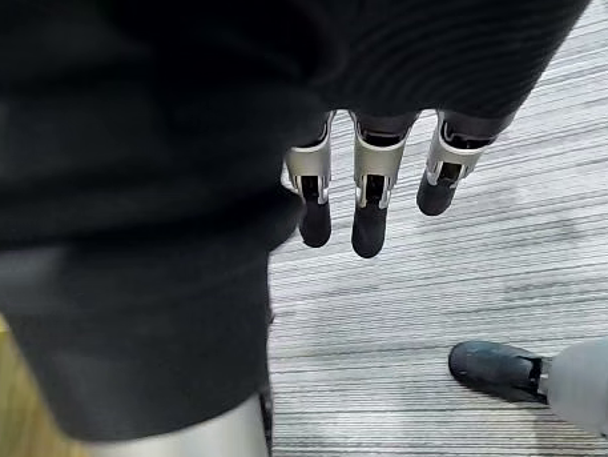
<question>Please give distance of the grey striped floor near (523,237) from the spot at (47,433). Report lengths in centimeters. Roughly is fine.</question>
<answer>62cm</answer>
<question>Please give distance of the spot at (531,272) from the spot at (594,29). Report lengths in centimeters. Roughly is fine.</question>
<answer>39cm</answer>
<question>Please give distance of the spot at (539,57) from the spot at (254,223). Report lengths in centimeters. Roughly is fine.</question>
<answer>6cm</answer>
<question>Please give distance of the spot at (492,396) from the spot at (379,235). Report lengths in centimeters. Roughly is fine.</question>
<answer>44cm</answer>
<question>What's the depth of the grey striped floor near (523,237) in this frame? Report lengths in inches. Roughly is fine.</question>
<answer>22in</answer>
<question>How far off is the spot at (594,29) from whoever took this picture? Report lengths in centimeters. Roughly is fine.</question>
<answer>61cm</answer>
